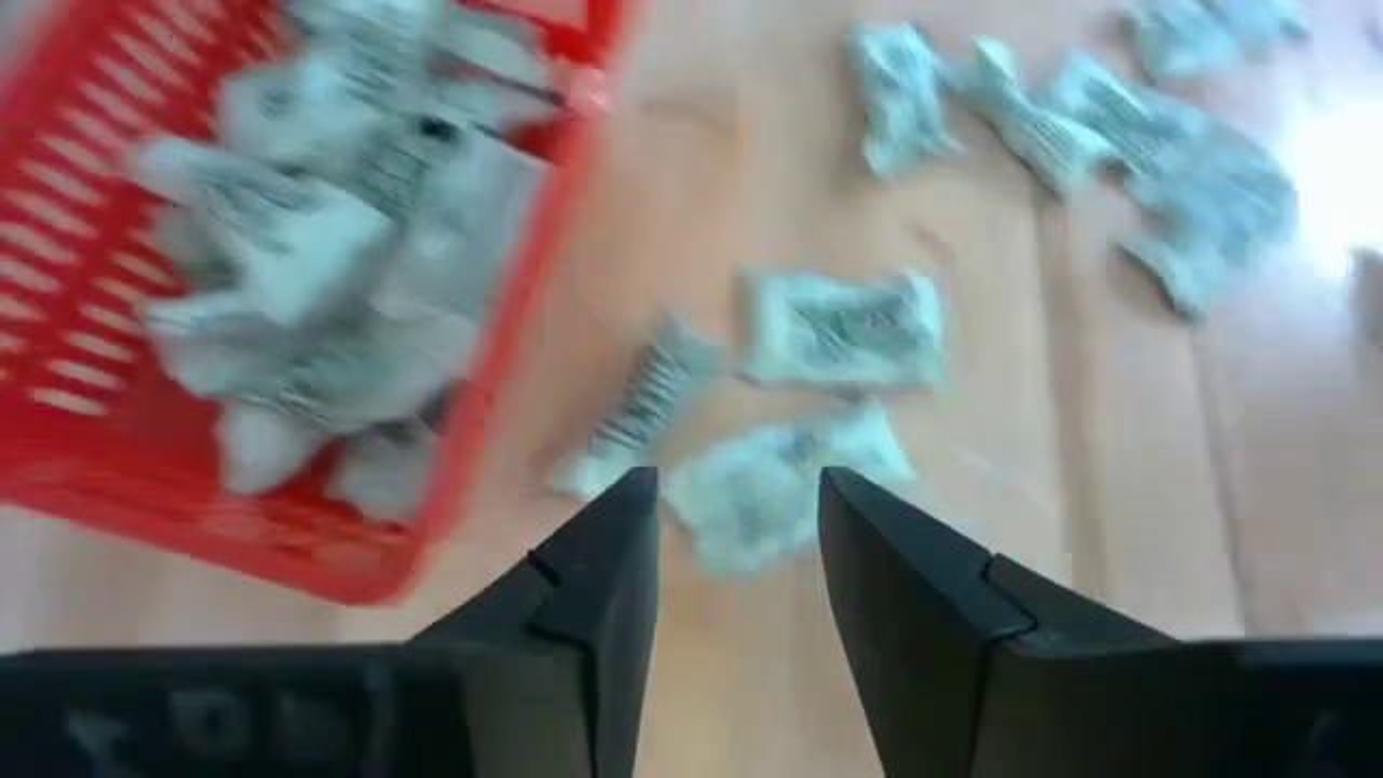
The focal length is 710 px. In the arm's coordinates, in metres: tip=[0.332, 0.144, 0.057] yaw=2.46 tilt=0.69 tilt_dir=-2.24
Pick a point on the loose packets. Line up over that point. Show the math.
Loose packets: at (841, 325)
Spot straight below the gripper: (733, 550)
Error right in the image: about 0.030 m
Error up in the image: about 0.059 m
Image right, in the arm's axes = (cos(yaw), sin(yaw)) = (cos(2.46), sin(2.46)) = (-0.777, 0.630)
Image up, in the arm's axes = (-sin(yaw), cos(yaw)) = (-0.630, -0.777)
Move = error right * image right + error up * image up = 0.030 * (-0.777, 0.630) + 0.059 * (-0.630, -0.777) = (-0.060, -0.027) m
New position = tip + move = (0.332, 0.144) + (-0.060, -0.027) = (0.272, 0.117) m
Length of the move = sqrt((-0.060)^2 + (-0.027)^2) = 0.066 m
Lined up already (within 0.02 m)? 0.066 >= 0.02, so no
